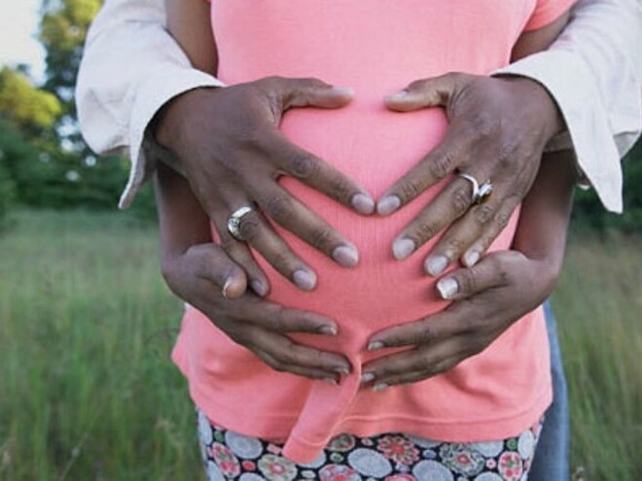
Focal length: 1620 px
Prompt: depth of the shirt cuff near 578,119
Report lengths in m.
Response: Around 1.38 m

